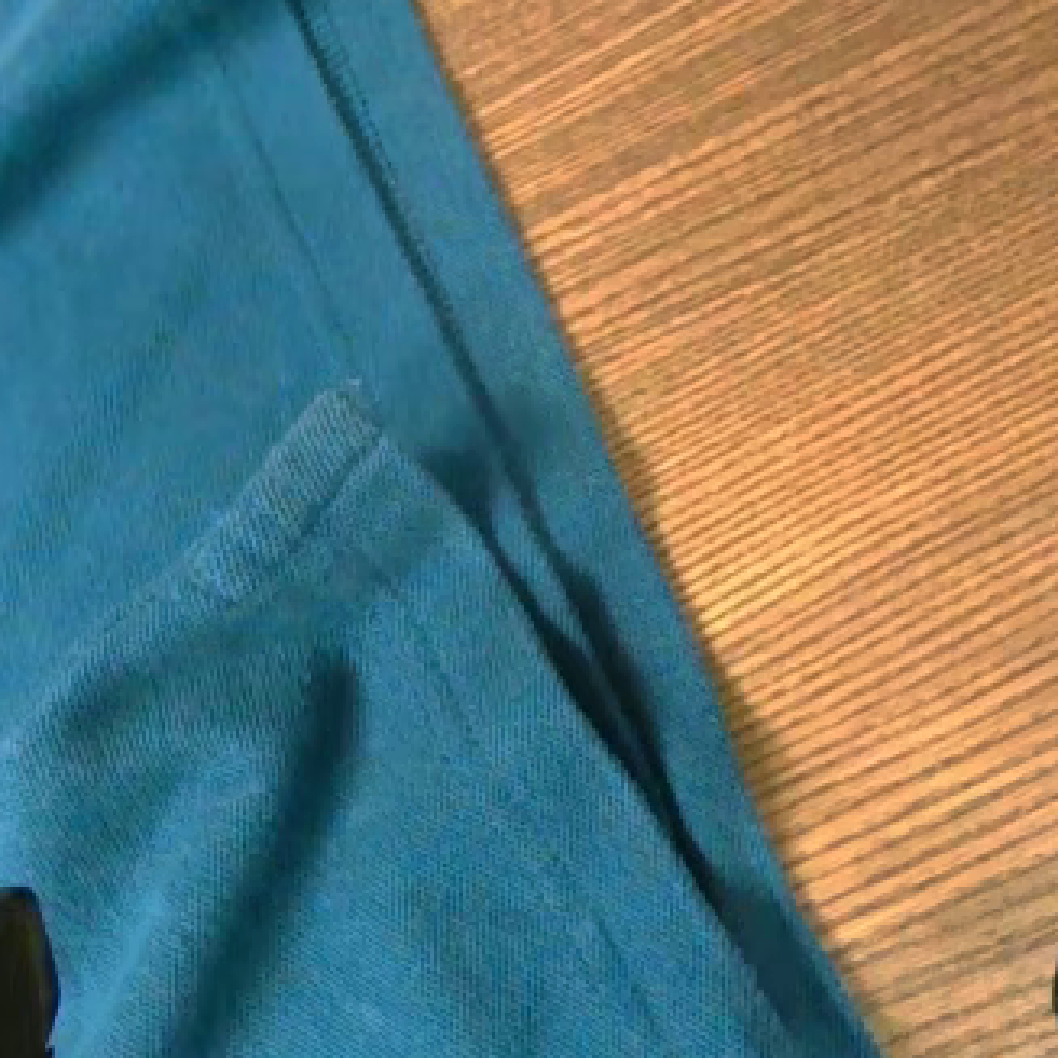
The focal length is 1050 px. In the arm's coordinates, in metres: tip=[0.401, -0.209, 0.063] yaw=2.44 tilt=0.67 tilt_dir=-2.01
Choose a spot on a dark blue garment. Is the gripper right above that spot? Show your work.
Dark blue garment: at (111, 590)
Spot straight below the gripper: (671, 879)
Error right in the image ≈ -0.107 m
Error up in the image ≈ 0.049 m
Image right, in the arm's axes = (cos(yaw), sin(yaw)) = (cos(2.44), sin(2.44)) = (-0.764, 0.645)
Image up, in the arm's axes = (-sin(yaw), cos(yaw)) = (-0.645, -0.764)
Move = error right × image right + error up × image up = -0.107 × (-0.764, 0.645) + 0.049 × (-0.645, -0.764) = (0.050, -0.106) m
Target = tip + move = (0.401, -0.209) + (0.050, -0.106) = (0.451, -0.315) m
Distance to move = √(0.050² + (-0.106)²) = 0.117 m
Lined up (within 0.02 m)? 0.117 ≥ 0.02, so no
